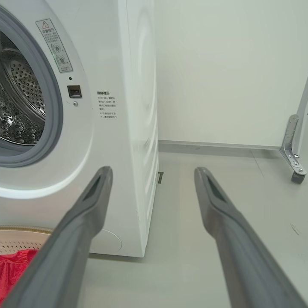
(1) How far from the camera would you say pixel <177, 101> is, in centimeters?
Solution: about 89.1cm
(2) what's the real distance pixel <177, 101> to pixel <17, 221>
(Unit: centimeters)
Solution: about 69.9cm
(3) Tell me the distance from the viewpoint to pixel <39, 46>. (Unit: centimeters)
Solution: about 30.6cm
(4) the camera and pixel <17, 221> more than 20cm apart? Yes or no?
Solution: yes
